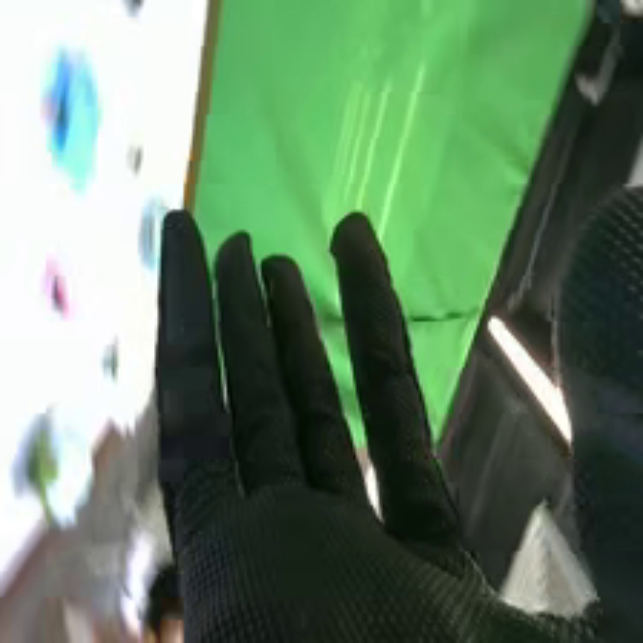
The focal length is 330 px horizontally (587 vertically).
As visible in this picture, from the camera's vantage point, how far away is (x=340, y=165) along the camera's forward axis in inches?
51.90

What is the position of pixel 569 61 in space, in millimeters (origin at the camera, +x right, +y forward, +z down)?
(942, 1233, -557)

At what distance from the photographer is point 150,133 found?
301 mm

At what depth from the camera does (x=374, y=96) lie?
1260 mm

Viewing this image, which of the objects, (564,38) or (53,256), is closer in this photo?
(53,256)

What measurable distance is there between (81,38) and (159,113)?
110 millimetres

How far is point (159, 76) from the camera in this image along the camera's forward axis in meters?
0.296

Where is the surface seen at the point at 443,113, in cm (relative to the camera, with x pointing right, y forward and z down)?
(46.5, 126.0, -45.2)

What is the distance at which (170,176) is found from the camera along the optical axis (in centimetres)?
36.1

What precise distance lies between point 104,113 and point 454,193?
130.5 cm

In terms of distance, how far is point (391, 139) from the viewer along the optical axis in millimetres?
1294

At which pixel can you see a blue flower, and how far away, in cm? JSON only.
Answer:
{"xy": [73, 119], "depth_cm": 18.8}

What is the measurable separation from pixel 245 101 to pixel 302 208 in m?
0.320

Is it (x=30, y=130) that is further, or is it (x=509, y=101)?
(x=509, y=101)

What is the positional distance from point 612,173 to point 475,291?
3.945ft

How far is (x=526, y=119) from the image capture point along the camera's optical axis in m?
1.253

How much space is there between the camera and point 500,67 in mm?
1223
